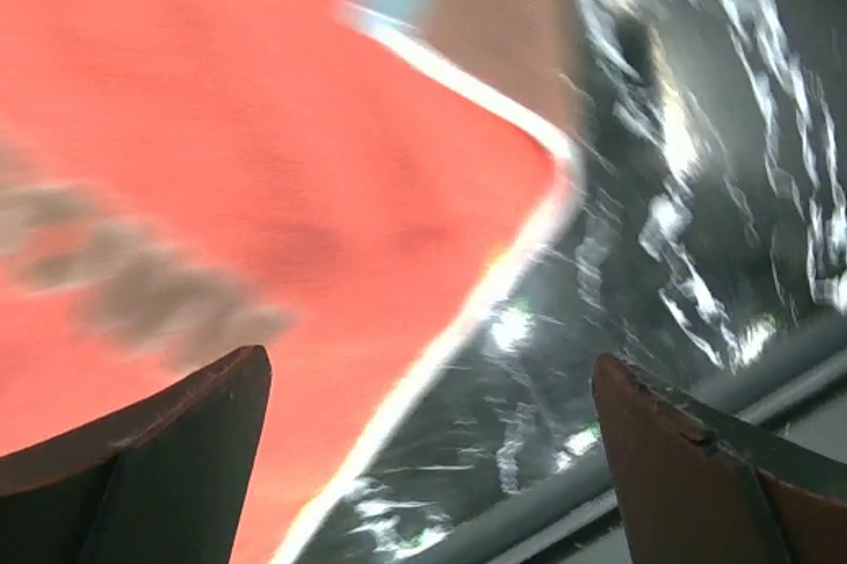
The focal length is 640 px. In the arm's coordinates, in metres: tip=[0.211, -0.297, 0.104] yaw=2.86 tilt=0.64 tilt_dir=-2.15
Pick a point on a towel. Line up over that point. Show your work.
Towel: pixel (159, 133)
Spot straight below the gripper: (382, 279)
Error right in the image: about -0.071 m
Error up in the image: about 0.051 m
Image right, in the arm's axes = (cos(yaw), sin(yaw)) = (cos(2.86), sin(2.86)) = (-0.961, 0.278)
Image up, in the arm's axes = (-sin(yaw), cos(yaw)) = (-0.278, -0.961)
Move = error right * image right + error up * image up = -0.071 * (-0.961, 0.278) + 0.051 * (-0.278, -0.961) = (0.054, -0.069) m
Target = tip + move = (0.211, -0.297) + (0.054, -0.069) = (0.265, -0.366) m
Distance to move = sqrt(0.054^2 + (-0.069)^2) = 0.088 m
Already lined up (within 0.02 m)? 0.088 >= 0.02, so no
